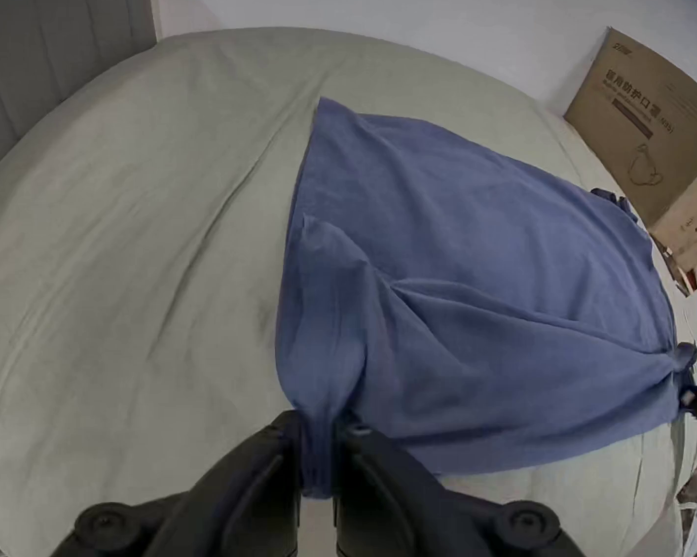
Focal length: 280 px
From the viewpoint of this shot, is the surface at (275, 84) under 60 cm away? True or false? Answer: true
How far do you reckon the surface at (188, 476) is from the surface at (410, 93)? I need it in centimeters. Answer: The distance is about 51.8 cm.
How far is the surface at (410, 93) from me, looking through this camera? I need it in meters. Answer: I'd say 0.383 m.
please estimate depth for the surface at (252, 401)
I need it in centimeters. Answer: That's 12.9 cm.
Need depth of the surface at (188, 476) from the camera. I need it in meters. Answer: 0.101 m or so.
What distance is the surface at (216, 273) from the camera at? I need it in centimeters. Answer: That's 16.2 cm.
